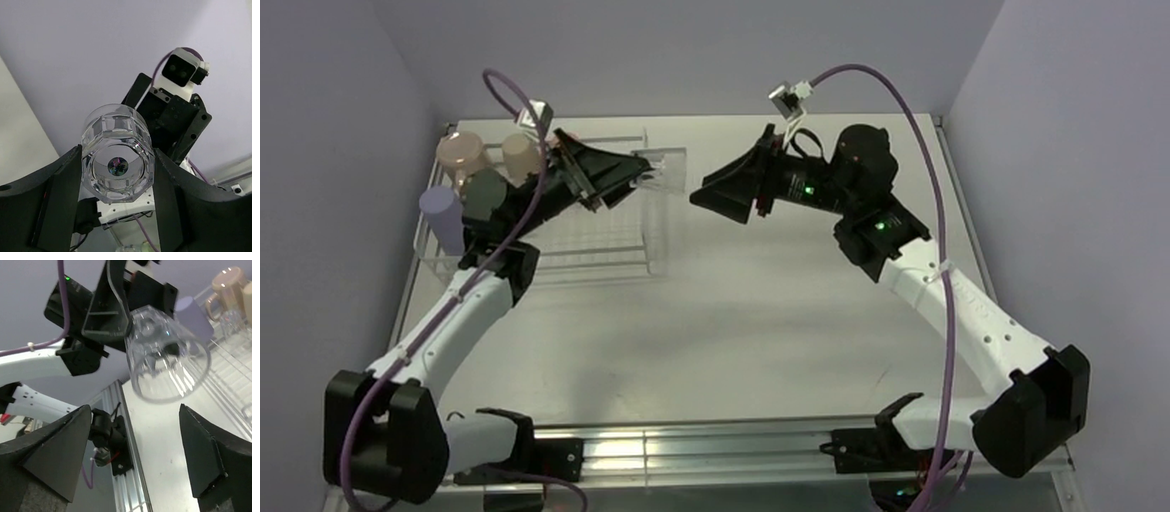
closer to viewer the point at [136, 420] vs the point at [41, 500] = the point at [41, 500]
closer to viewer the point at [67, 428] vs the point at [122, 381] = the point at [67, 428]
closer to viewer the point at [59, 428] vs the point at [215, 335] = the point at [59, 428]
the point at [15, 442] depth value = 3.3 in
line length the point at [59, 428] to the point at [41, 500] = 1.2 in
